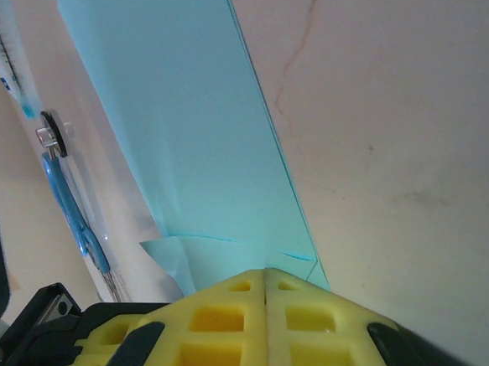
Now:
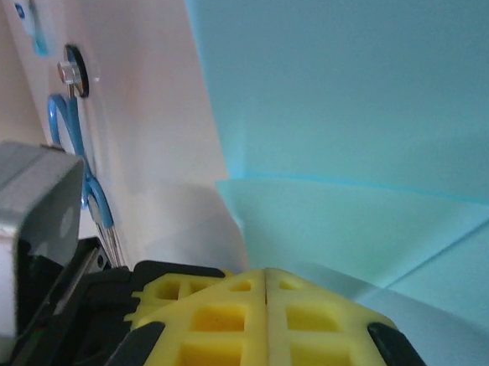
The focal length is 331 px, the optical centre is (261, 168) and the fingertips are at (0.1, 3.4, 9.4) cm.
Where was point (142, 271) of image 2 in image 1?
[91, 316]
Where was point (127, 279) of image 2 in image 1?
[73, 326]
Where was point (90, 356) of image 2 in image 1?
out of view
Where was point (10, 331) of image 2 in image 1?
out of view
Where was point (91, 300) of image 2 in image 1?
[31, 355]
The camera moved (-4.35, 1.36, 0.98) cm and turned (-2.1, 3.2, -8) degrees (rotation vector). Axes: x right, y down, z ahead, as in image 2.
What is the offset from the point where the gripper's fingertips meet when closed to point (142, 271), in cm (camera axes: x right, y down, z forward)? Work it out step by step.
Match in image 1: (91, 316)
Lens distortion: small
Corrected for the turn = (91, 316) rotated by (2.1, -3.2, 8) degrees = (51, 280)
Parallax in x = 51 − 142 = -91 px
Pixels from centre = 51 − 261 = -210 px
Depth = (focal length × move right − pixels from centre × move ahead) ÷ parallax = (331 × (-4.35) − (-210) × 0.98) ÷ (-91) = (-1439.85 − (-205.8)) ÷ (-91) = -1234.05 ÷ (-91) = 13.6 cm
Right of the camera = (x − centre x) × depth ÷ focal length = (142 − 261) × 13.6 ÷ 331 = -4.9 cm
Down from the camera = (y − centre y) × depth ÷ focal length = (271 − 168) × 13.6 ÷ 331 = 4.2 cm
Offset = (right, down, depth) − fingertips = (-4.9, 4.2, 13.6) − (0.1, 3.4, 9.4) = (-5.0, 0.8, 4.2) cm
Would closing now pinch that exact spot? no
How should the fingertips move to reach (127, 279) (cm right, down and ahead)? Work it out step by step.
Match in image 1: (73, 326)
Lens distortion: small
Corrected for the turn = (73, 326) rotated by (2.1, -3.2, 8) degrees = (31, 287)
Parallax in x = 31 − 127 = -96 px
Pixels from centre = 31 − 261 = -230 px
Depth = (focal length × move right − pixels from centre × move ahead) ÷ parallax = (331 × (-4.35) − (-230) × 0.98) ÷ (-96) = (-1439.85 − (-225.4)) ÷ (-96) = -1214.45 ÷ (-96) = 12.7 cm
Right of the camera = (x − centre x) × depth ÷ focal length = (127 − 261) × 12.7 ÷ 331 = -5.1 cm
Down from the camera = (y − centre y) × depth ÷ focal length = (279 − 168) × 12.7 ÷ 331 = 4.3 cm
Offset = (right, down, depth) − fingertips = (-5.1, 4.3, 12.7) − (0.1, 3.4, 9.4) = (-5.2, 0.9, 3.3) cm
Would closing now pinch that exact spot? no
